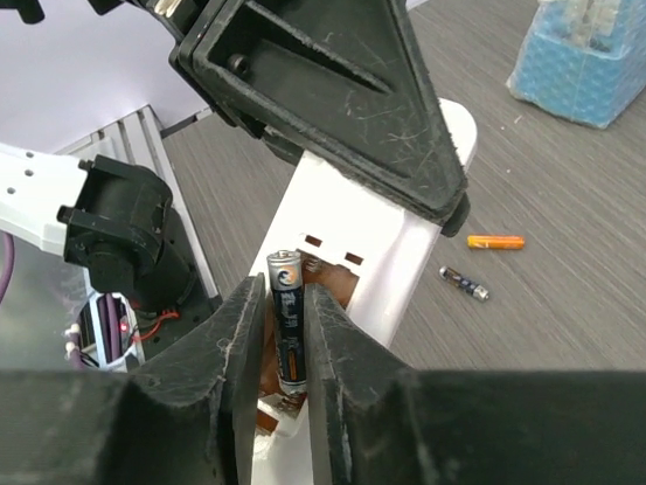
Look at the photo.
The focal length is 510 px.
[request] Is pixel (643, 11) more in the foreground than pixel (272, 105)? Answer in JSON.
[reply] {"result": false}
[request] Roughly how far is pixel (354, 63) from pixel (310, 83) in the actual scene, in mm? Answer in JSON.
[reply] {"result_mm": 14}
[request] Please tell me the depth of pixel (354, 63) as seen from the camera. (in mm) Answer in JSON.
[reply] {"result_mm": 145}
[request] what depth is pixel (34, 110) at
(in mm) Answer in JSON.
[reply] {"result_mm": 613}
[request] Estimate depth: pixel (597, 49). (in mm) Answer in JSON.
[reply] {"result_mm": 431}
